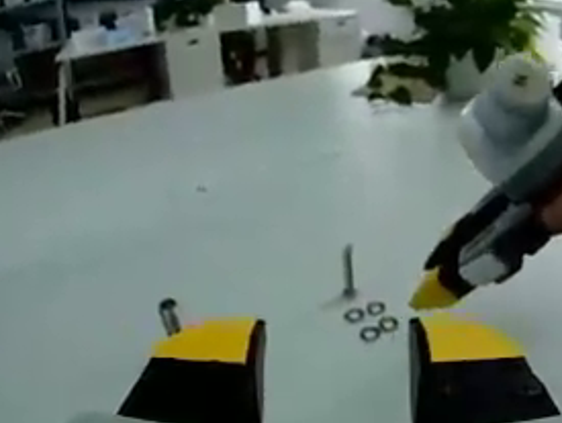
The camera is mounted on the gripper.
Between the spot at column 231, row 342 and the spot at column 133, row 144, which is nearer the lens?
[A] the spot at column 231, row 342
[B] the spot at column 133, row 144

A

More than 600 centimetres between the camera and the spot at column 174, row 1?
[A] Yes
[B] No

B

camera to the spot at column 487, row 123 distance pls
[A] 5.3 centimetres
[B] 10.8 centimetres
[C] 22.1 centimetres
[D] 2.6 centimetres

C

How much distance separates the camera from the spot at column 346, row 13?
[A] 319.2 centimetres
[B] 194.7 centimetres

A

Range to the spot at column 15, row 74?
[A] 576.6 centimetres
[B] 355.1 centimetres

B

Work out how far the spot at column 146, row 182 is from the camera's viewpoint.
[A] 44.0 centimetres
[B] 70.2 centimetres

B

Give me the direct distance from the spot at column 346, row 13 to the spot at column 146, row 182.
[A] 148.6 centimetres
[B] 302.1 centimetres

B

